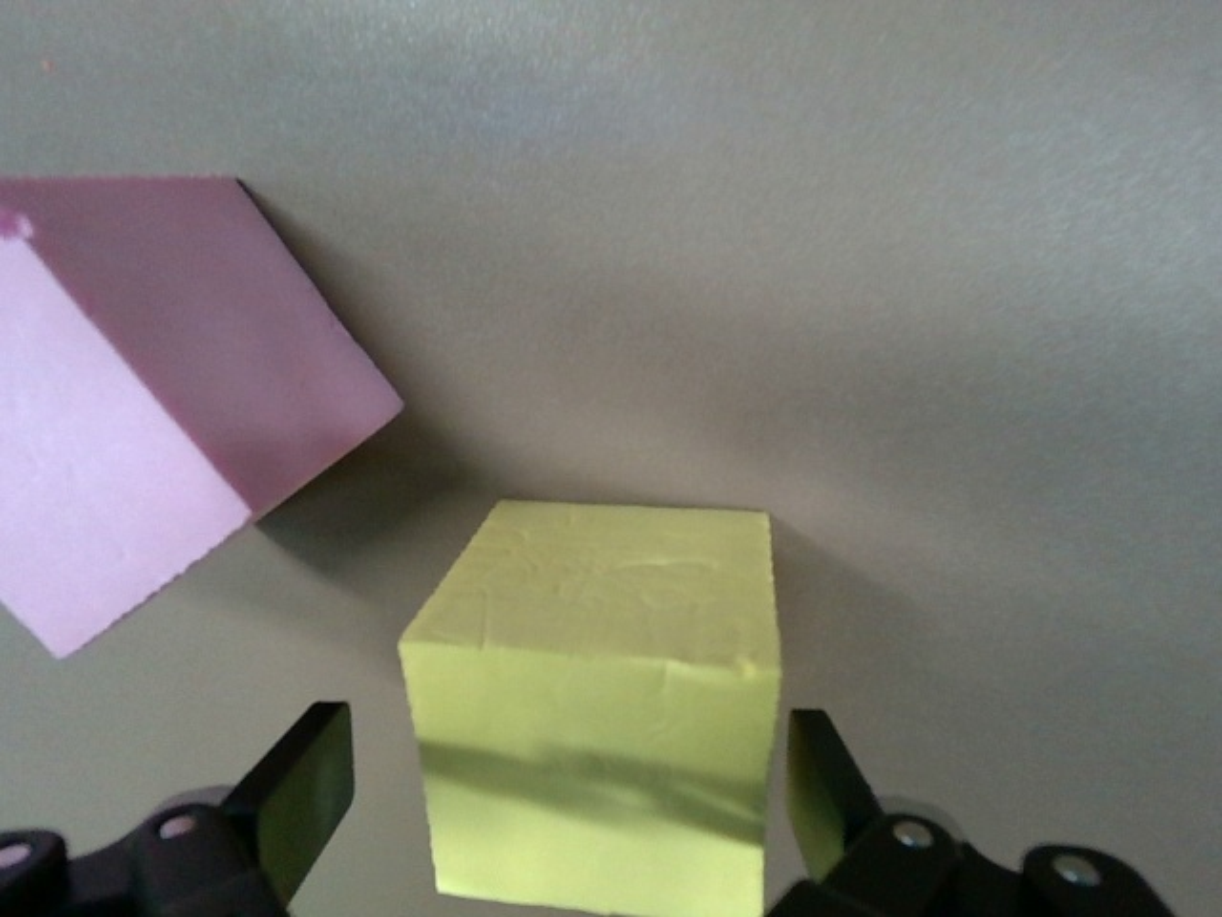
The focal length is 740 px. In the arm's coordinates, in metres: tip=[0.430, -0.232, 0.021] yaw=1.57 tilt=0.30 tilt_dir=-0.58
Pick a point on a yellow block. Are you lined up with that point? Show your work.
Yellow block: pixel (592, 658)
Spot straight below the gripper: (570, 746)
Gap right in the picture ≈ 0.012 m
Gap up in the picture ≈ 0.045 m
Picture right, in the arm's axes = (cos(yaw), sin(yaw)) = (cos(1.57), sin(1.57)) = (0.001, 1.000)
Picture up, in the arm's axes = (-sin(yaw), cos(yaw)) = (-1.000, 0.001)
Move = gap right × picture right + gap up × picture up = 0.012 × (0.001, 1.000) + 0.045 × (-1.000, 0.001) = (-0.045, 0.012) m
Goal = tip + move = (0.430, -0.232) + (-0.045, 0.012) = (0.385, -0.220) m
Distance to move = √((-0.045)² + 0.012²) = 0.047 m
Lined up (within 0.02 m)? 0.047 ≥ 0.02, so no
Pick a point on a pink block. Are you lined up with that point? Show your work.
Pink block: pixel (184, 381)
Spot straight below the gripper: (570, 746)
Gap right in the picture ≈ -0.057 m
Gap up in the picture ≈ 0.088 m
Picture right, in the arm's axes = (cos(yaw), sin(yaw)) = (cos(1.57), sin(1.57)) = (0.001, 1.000)
Picture up, in the arm's axes = (-sin(yaw), cos(yaw)) = (-1.000, 0.001)
Move = gap right × picture right + gap up × picture up = -0.057 × (0.001, 1.000) + 0.088 × (-1.000, 0.001) = (-0.088, -0.057) m
Goal = tip + move = (0.430, -0.232) + (-0.088, -0.057) = (0.342, -0.289) m
Distance to move = √((-0.088)² + (-0.057)²) = 0.105 m
Lined up (within 0.02 m)? 0.105 ≥ 0.02, so no
